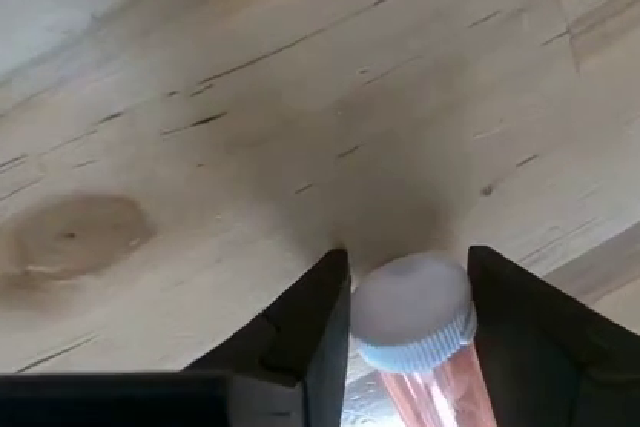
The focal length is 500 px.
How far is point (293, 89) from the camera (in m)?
0.09
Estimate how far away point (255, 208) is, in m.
0.10
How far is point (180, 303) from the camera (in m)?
0.10
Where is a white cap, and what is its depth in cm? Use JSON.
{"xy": [412, 321], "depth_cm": 9.5}
